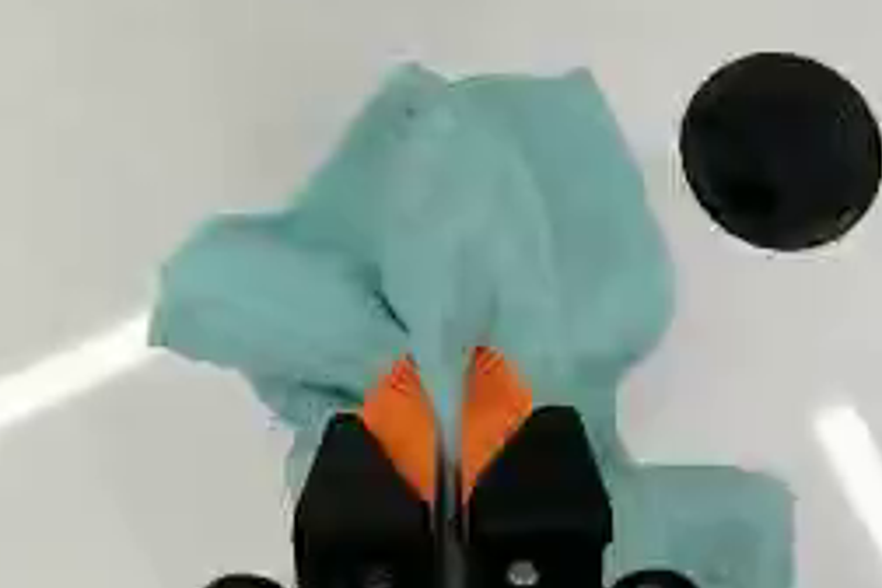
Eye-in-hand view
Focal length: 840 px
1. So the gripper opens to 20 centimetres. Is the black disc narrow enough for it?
Yes
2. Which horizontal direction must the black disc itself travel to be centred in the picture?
left
